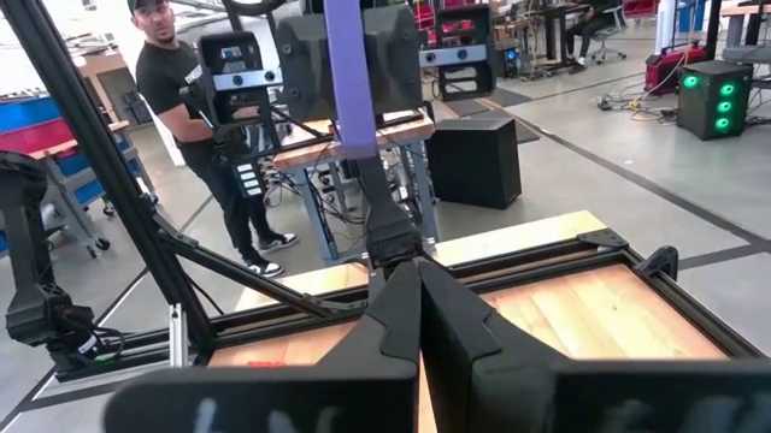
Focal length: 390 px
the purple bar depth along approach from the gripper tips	0.090 metres
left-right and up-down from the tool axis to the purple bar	left 0.025 metres, then up 0.054 metres
